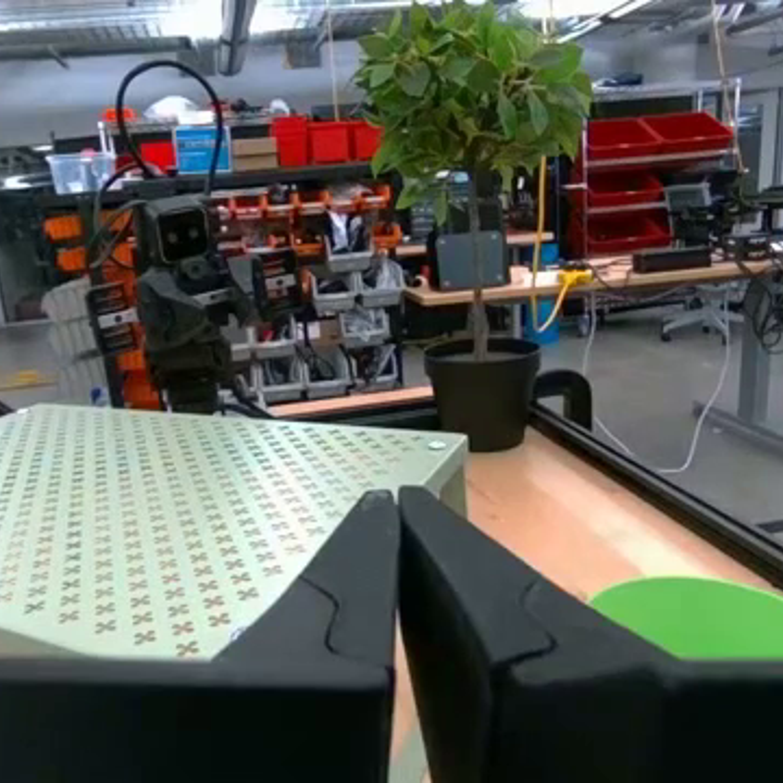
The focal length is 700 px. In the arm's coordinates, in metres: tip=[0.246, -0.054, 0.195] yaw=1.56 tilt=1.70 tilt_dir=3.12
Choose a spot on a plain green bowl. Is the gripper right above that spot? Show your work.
Plain green bowl: at (710, 618)
Going straight down, the gripper lands: below the image
Error right in the image ≈ 0.183 m
Error up in the image ≈ 0.229 m
Image right, in the arm's axes = (cos(yaw), sin(yaw)) = (cos(1.56), sin(1.56)) = (0.011, 1.000)
Image up, in the arm's axes = (-sin(yaw), cos(yaw)) = (-1.000, 0.011)
Move = error right × image right + error up × image up = 0.183 × (0.011, 1.000) + 0.229 × (-1.000, 0.011) = (-0.227, 0.186) m
Goal = tip + move = (0.246, -0.054) + (-0.227, 0.186) = (0.019, 0.132) m
Distance to move = √((-0.227)² + 0.186²) = 0.293 m
Lined up (within 0.02 m)? 0.293 ≥ 0.02, so no
